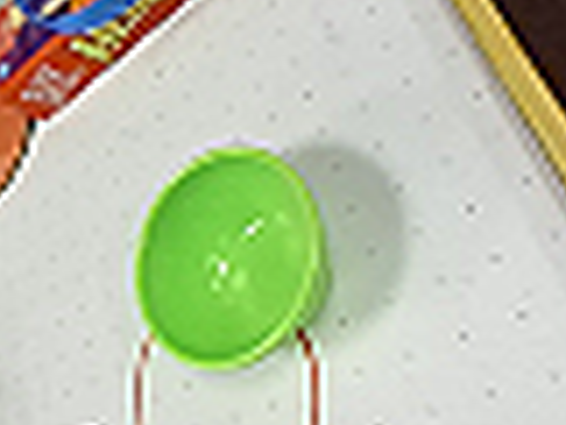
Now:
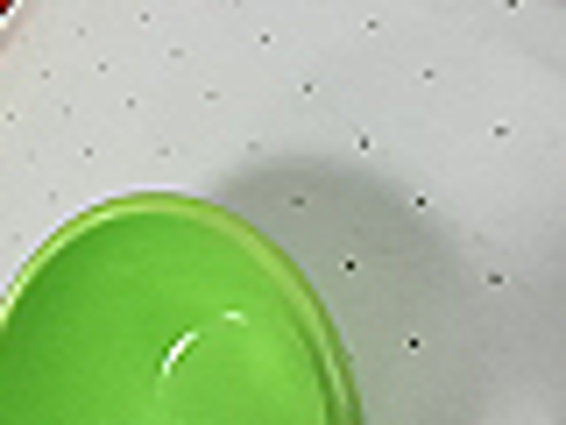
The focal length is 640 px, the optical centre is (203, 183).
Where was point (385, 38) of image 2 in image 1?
[410, 92]
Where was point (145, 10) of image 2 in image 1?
[282, 27]
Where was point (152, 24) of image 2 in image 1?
[284, 38]
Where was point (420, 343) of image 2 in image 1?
[373, 252]
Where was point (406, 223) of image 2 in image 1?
[386, 194]
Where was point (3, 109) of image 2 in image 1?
[176, 62]
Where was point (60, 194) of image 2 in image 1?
[201, 127]
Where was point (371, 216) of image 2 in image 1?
[371, 186]
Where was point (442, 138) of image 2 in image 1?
[418, 155]
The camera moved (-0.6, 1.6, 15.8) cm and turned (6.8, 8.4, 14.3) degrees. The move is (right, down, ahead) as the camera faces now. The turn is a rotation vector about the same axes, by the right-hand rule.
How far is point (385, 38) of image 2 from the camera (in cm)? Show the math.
Match in image 1: (410, 92)
Lens distortion: small
Corrected for the turn = (410, 92) rotated by (-6.8, -8.4, -14.3) degrees = (291, 135)
Shift in y = 135 - 38 = 97 px
Pixels from centre = 135 - 183 = -48 px
Depth = (focal length * move down - pixels from centre * move ahead) / shift = (640 * 1.6 - (-48) * 15.8) / 97 = (1024 - (-758.4)) / 97 = 1782.4 / 97 = 18.4 cm
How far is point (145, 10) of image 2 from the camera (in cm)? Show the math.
Match in image 1: (282, 27)
Lens distortion: small
Corrected for the turn = (282, 27) rotated by (-6.8, -8.4, -14.3) degrees = (157, 103)
Shift in y = 103 - 10 = 93 px
Pixels from centre = 103 - 183 = -80 px
Depth = (focal length * move down - pixels from centre * move ahead) / shift = (640 * 1.6 - (-80) * 15.8) / 93 = (1024 - (-1264)) / 93 = 2288 / 93 = 24.6 cm
